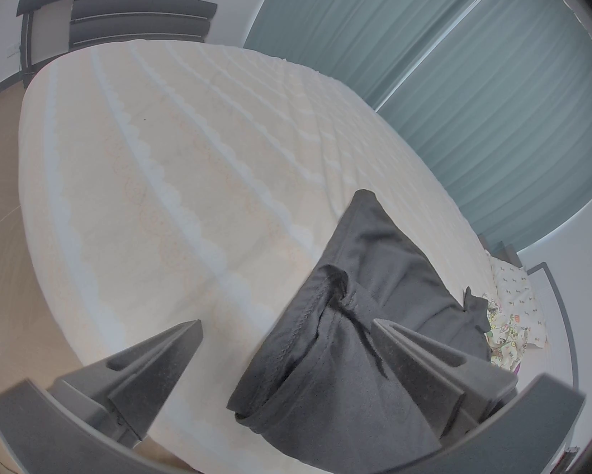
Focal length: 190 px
Input: In the actual world, pixel 367,158 is how far from pixel 127,123?
[a] 42 centimetres
[b] 60 centimetres
Output: a
Input: Tell me the distance between the camera and pixel 127,123.
[a] 51 centimetres
[b] 12 centimetres
[c] 25 centimetres
[d] 105 centimetres
Output: b
Input: Please determine how far apart pixel 414,122 and pixel 248,217 are.
[a] 63 centimetres
[b] 101 centimetres
[c] 161 centimetres
[d] 39 centimetres
Output: c
